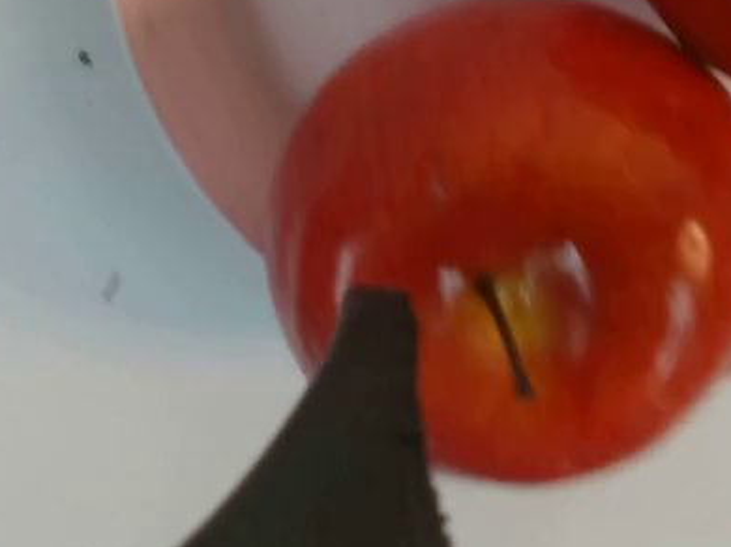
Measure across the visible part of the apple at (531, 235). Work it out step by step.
True size ≈ 7.3 cm
Endpoints: (321, 88), (721, 369)
Apparent size = sqrt((721 - 321)^2 + (369 - 88)^2) = 489 px
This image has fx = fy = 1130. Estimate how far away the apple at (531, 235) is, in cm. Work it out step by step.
Depth = focal length * true size / apparent size = 1130 * 7.3 / 489 = 16.9 cm
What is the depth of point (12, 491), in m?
0.264
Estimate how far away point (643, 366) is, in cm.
16.4
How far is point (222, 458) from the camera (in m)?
0.256
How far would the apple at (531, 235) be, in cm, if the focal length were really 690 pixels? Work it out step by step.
Depth = focal length * true size / apparent size = 690 * 7.3 / 489 = 10.3 cm
